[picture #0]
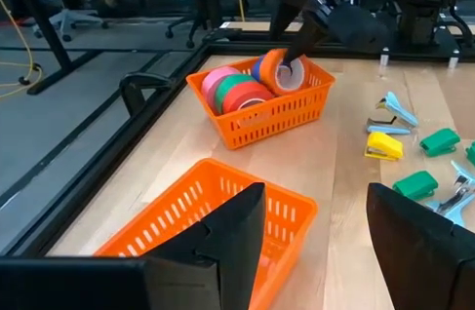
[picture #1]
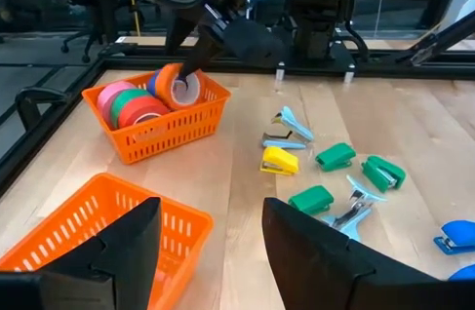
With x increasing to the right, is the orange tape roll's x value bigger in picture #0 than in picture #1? yes
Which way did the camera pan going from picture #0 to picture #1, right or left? right
